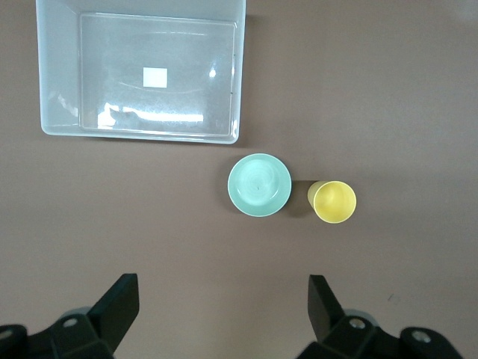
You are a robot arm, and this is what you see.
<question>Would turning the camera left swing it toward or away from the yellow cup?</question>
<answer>Away from</answer>
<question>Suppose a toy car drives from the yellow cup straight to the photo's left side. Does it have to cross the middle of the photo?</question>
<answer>Yes</answer>
